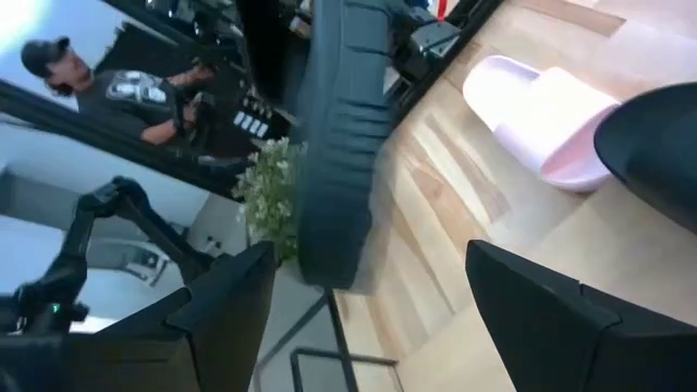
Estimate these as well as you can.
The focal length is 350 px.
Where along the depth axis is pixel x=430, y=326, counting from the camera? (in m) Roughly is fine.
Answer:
Approx. 0.4 m
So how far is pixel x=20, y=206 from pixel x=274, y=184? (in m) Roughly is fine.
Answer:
Approx. 4.4 m
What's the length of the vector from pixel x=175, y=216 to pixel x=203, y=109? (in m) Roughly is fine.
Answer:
Approx. 2.7 m
